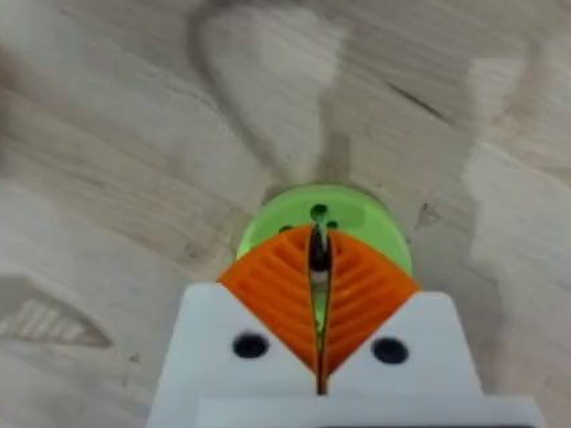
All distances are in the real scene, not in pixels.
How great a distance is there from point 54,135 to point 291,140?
11.9 cm

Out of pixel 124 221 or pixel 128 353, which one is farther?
pixel 128 353

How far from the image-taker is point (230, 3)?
217 millimetres

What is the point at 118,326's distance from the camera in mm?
288

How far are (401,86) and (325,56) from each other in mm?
38

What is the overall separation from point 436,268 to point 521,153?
0.238 feet

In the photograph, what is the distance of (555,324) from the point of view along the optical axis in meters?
0.263

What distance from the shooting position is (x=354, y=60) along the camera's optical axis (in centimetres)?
22.1

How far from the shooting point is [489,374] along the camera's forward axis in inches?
10.96

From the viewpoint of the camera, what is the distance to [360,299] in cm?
16.1

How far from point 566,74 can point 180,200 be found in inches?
7.69

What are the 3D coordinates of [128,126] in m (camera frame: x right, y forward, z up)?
(-0.077, 0.242, 0.044)

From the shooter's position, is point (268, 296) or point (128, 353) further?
point (128, 353)

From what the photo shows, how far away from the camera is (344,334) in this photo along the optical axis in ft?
0.482

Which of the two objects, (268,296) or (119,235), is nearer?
(268,296)

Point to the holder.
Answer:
(360,217)

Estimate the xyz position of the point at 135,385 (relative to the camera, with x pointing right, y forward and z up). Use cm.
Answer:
(-9.2, 30.2, -10.6)

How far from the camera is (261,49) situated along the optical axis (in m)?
0.223
